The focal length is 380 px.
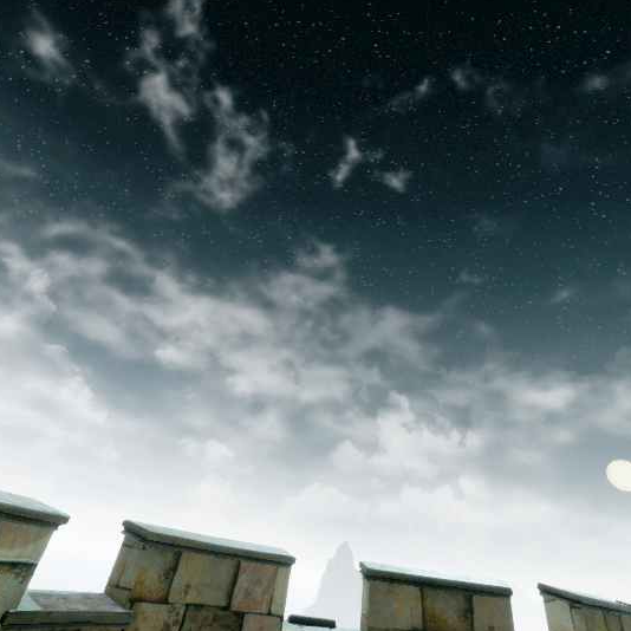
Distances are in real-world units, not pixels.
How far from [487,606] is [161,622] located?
4.70 m

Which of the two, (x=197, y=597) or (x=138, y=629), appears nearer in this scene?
(x=138, y=629)

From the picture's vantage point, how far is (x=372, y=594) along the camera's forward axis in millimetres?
6228

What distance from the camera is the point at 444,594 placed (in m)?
6.15

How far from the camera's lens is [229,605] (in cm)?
557

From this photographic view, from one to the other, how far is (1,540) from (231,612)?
3.26 metres

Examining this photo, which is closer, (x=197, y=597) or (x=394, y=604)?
(x=197, y=597)

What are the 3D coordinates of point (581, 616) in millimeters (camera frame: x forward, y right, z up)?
(5905, 4168, -4675)

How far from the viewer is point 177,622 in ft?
16.9

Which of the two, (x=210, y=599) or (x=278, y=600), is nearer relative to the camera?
(x=210, y=599)

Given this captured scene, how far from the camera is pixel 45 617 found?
402 centimetres

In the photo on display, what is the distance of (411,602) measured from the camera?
6.14m

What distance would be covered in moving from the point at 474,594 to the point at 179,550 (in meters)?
4.55

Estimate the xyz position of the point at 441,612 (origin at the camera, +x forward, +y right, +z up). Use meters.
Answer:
(6.04, 2.00, -4.64)

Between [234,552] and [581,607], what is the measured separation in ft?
17.9

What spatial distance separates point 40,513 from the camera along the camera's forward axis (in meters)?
3.98

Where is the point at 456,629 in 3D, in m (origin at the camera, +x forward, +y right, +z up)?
(5.89, 2.18, -4.77)

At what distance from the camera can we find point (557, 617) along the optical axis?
6.13 m

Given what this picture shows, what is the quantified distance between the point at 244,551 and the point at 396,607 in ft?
8.49

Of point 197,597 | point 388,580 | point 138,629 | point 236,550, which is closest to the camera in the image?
point 138,629

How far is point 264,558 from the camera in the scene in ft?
19.6

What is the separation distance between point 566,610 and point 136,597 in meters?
6.42

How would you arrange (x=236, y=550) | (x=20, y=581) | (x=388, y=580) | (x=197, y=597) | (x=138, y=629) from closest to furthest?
(x=20, y=581) < (x=138, y=629) < (x=197, y=597) < (x=236, y=550) < (x=388, y=580)
